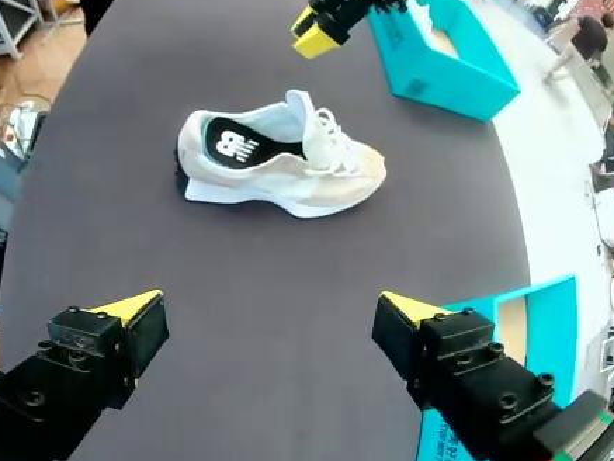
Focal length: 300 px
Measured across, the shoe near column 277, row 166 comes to 13.3 centimeters.
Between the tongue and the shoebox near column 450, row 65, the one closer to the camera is the tongue.
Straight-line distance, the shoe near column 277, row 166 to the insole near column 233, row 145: 6.2 centimeters.
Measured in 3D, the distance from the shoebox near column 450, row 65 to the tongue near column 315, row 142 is 36.6 centimeters.
